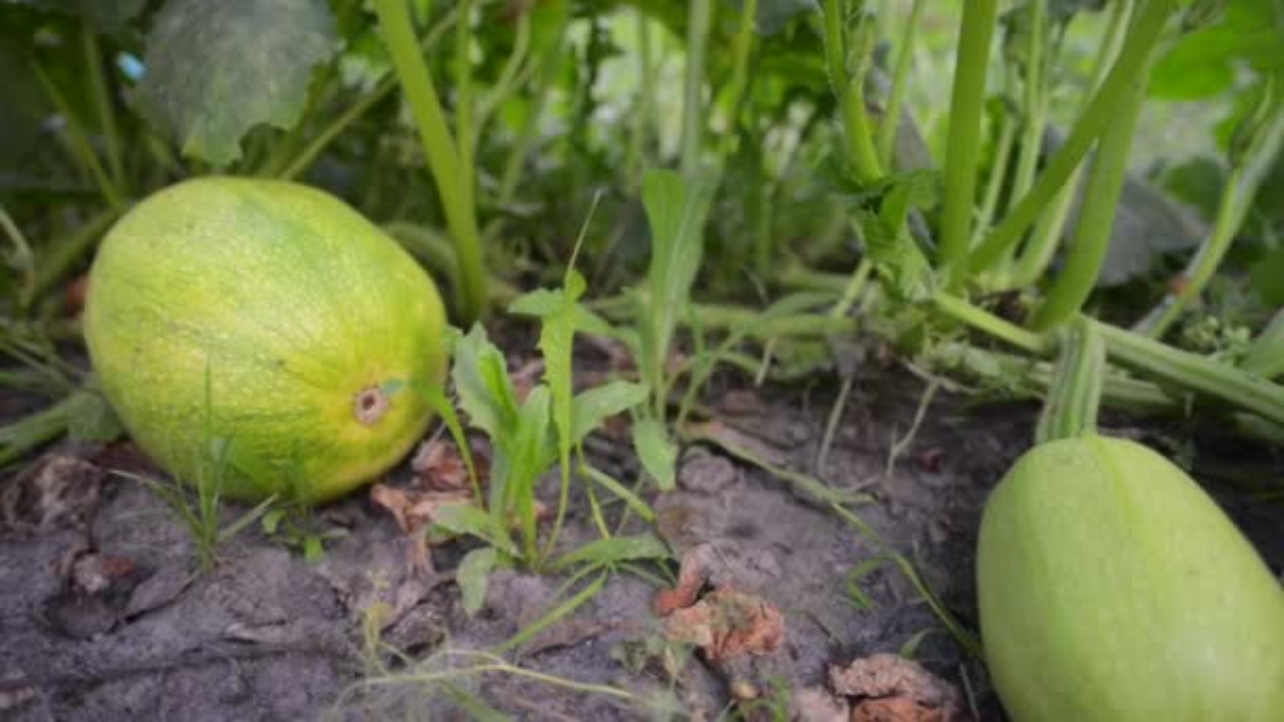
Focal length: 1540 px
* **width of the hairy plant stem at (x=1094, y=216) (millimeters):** 21
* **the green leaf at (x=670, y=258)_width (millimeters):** 30
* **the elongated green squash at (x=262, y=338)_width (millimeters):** 167
